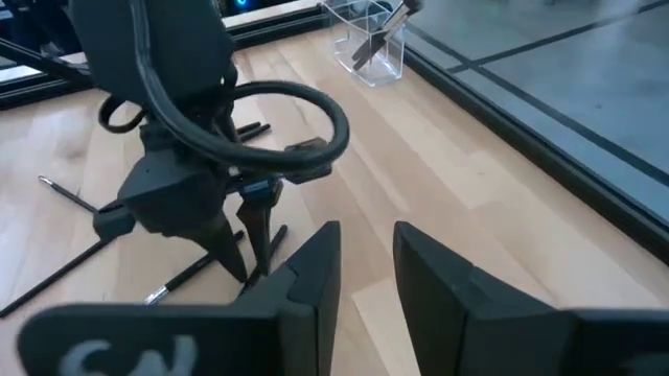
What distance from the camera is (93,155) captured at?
44.8 centimetres

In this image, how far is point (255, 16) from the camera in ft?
2.362

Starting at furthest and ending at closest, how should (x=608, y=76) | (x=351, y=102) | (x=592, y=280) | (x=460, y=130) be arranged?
(x=608, y=76)
(x=351, y=102)
(x=460, y=130)
(x=592, y=280)

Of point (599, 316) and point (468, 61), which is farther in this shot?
point (468, 61)

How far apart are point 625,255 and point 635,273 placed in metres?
0.017

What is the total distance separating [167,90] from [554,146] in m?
0.363

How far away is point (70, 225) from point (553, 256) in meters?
0.476

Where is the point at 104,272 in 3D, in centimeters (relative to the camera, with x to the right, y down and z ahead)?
(-21.7, 8.0, 31.7)

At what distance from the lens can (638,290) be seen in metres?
0.260

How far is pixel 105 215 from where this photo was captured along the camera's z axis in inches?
9.69

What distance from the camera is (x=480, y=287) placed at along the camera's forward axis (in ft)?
0.218

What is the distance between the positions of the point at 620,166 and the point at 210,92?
186.7 centimetres

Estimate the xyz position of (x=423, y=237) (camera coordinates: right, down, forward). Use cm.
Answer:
(2.4, 1.4, 9.4)

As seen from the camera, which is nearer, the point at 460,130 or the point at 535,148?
the point at 535,148

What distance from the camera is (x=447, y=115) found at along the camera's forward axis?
1.434ft

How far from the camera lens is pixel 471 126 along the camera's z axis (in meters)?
0.416

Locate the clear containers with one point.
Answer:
(368, 47)

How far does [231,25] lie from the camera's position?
68.5cm
